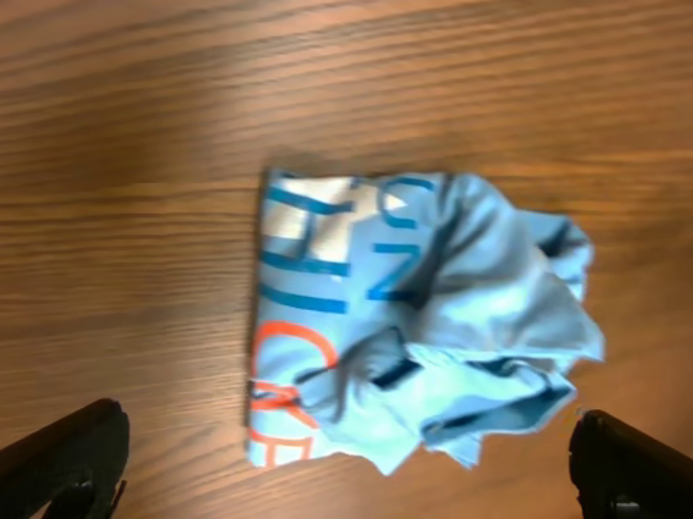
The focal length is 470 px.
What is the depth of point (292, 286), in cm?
25.5
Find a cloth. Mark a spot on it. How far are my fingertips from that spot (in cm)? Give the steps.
Where the fingertips would meet: pixel (349, 427), depth ~ 9.5 cm
Cloth: pixel (426, 330), depth ~ 25.2 cm
Ahead = object depth - fingertip depth = 25.2 - 9.5 = 15.7 cm
Right of the fingertips ~ 4.0 cm
Down from the fingertips ~ 0.4 cm
Straight-line distance = sqrt(ahead**2 + right**2 + down**2) = sqrt(15.7**2 + 4.0**2 + 0.4**2) = 16.2 cm
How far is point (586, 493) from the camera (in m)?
0.09
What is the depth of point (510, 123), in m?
0.30
